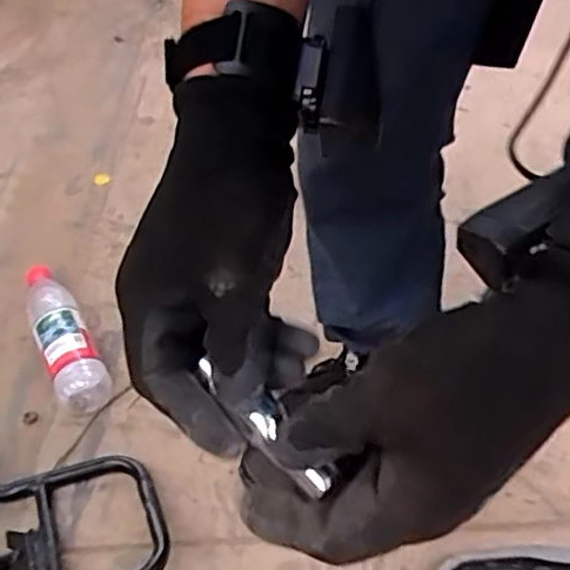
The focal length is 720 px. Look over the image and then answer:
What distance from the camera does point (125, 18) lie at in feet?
4.778

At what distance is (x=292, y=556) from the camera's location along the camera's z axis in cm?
75.8

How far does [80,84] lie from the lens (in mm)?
1324

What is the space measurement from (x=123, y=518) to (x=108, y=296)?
1.035ft

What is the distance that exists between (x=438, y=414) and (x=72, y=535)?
0.618 metres

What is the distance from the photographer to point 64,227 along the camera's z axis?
105.1 centimetres

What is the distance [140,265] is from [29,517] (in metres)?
0.574

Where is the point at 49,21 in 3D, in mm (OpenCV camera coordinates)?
(-478, -533, 1456)

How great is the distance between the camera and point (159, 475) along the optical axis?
0.805m

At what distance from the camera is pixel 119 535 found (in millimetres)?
776

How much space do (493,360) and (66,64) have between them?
128.8cm

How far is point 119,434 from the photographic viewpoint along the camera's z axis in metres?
0.845

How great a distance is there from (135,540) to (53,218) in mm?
514

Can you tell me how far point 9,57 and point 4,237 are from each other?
487 millimetres

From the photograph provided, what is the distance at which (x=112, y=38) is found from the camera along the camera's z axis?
4.634ft

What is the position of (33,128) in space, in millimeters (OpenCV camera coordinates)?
(-433, -268, 1232)

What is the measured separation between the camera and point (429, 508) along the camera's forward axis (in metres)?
0.268

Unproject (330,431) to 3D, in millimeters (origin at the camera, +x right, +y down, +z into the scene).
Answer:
(17, 57, 280)
